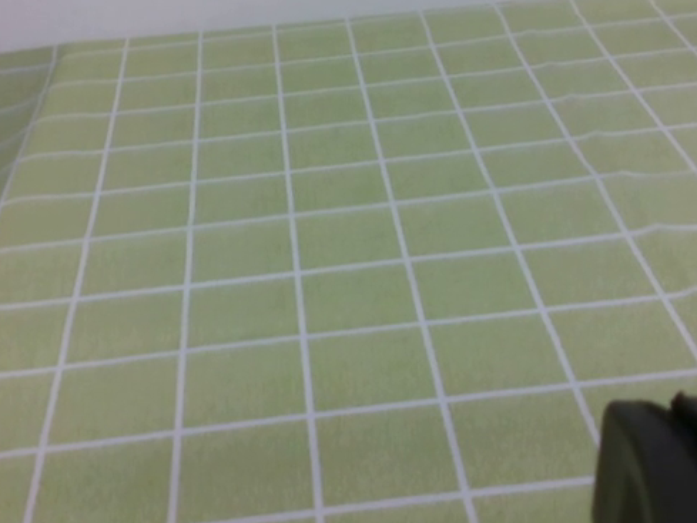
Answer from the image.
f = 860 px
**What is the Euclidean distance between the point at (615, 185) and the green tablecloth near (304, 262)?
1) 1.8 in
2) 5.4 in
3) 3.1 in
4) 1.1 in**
2) 5.4 in

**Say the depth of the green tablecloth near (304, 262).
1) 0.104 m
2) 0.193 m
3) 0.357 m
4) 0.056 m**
3) 0.357 m

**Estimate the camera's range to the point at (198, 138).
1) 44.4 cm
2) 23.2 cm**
1) 44.4 cm

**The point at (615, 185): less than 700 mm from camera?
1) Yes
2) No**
1) Yes

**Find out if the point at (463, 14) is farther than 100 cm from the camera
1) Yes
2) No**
2) No

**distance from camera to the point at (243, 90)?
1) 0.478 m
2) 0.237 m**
1) 0.478 m

